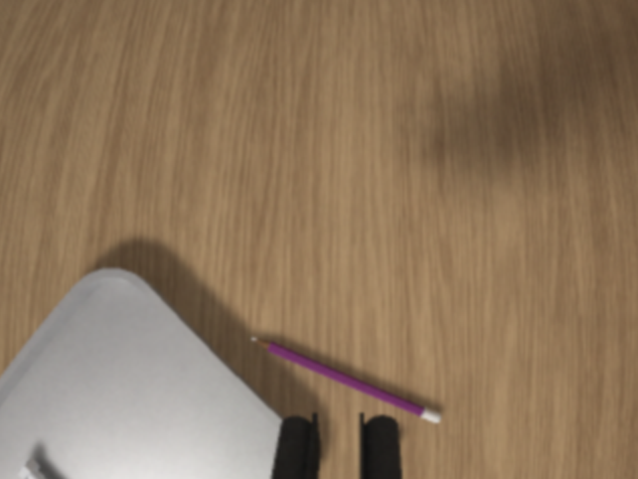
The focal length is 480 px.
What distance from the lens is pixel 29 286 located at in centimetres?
30.2

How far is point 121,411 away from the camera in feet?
0.94

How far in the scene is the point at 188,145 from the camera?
330 mm

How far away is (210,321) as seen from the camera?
0.30m

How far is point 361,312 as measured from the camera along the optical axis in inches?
12.30

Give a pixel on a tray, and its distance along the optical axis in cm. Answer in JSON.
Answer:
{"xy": [115, 467], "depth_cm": 27.7}

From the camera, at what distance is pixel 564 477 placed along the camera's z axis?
29.4 centimetres

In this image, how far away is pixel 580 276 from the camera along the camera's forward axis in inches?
12.95

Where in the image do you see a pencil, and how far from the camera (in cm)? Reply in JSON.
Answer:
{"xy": [349, 381], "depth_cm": 29.6}

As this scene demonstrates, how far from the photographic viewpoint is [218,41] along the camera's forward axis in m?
0.35
